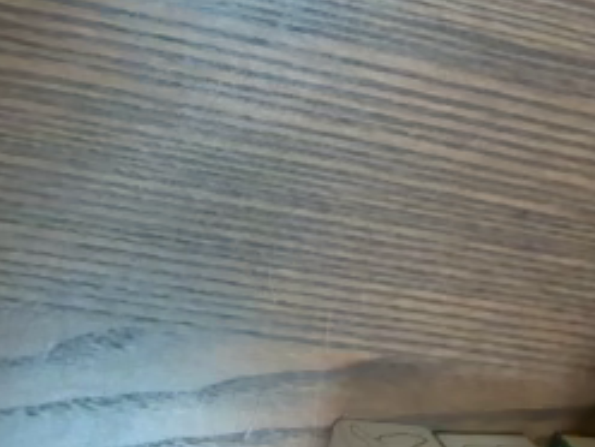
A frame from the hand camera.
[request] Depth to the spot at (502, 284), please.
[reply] 22.8 cm
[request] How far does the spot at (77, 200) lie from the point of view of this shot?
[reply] 19.0 cm
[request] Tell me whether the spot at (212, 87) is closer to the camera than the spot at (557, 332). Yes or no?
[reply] yes
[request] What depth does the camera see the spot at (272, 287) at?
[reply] 21.0 cm
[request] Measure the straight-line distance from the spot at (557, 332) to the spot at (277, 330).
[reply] 8.5 cm
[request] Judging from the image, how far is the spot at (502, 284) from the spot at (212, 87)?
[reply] 10.1 cm
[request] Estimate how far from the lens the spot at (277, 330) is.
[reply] 21.5 cm
